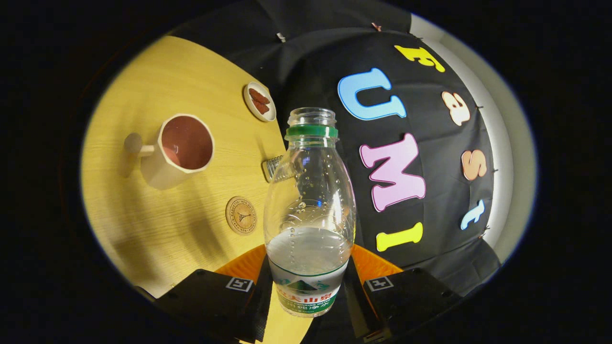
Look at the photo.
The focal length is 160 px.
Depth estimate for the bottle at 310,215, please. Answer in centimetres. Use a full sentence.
Along the camera's viewing axis, the bottle at 310,215 is 8.6 centimetres out.

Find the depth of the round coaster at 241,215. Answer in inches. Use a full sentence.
From the viewpoint of this photo, the round coaster at 241,215 is 12.1 inches away.

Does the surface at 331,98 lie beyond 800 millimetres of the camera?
No

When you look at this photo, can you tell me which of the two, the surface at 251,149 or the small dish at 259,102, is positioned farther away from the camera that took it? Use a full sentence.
In terms of distance to the camera, between the surface at 251,149 and the small dish at 259,102 the larger belongs to the small dish at 259,102.

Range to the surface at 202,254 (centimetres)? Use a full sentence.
The depth of the surface at 202,254 is 18.2 centimetres.

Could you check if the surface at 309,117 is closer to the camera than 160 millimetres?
Yes

